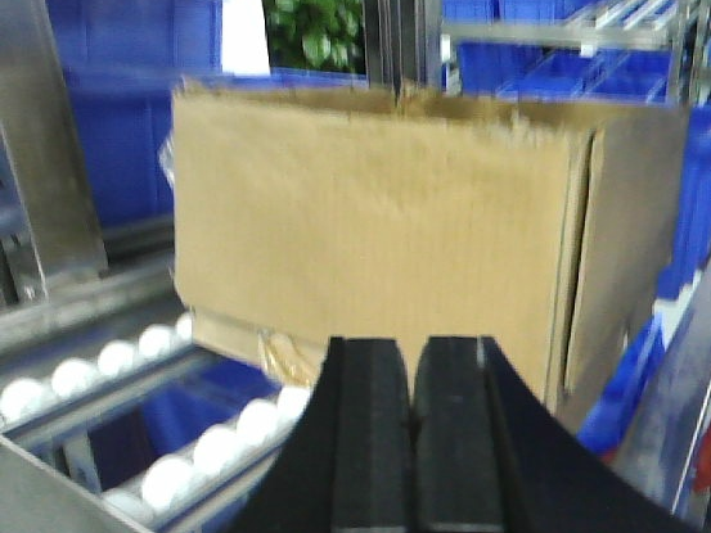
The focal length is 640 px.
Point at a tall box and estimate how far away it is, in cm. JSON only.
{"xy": [387, 225], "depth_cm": 37.3}
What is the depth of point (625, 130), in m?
0.38
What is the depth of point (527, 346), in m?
0.35
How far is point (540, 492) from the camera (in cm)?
7.3
